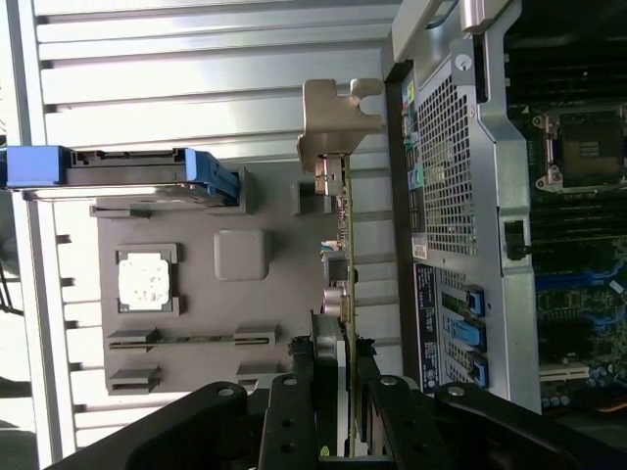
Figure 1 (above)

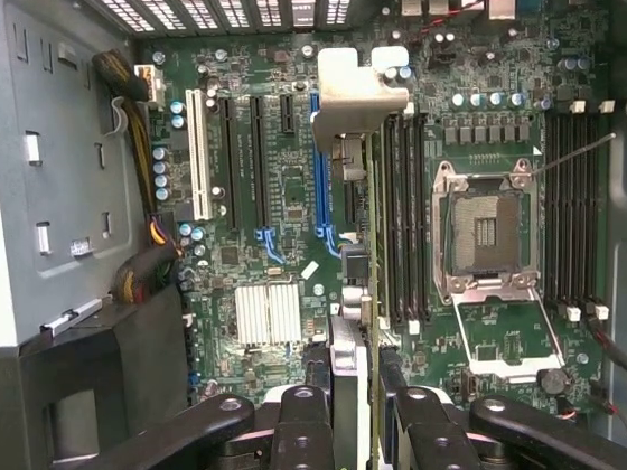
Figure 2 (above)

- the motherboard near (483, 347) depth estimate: 12.7 in
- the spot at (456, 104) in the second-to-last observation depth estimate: 9.1 in
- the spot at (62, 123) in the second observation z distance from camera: 8.2 in
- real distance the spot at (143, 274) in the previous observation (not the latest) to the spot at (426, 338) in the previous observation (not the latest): 10.1 in
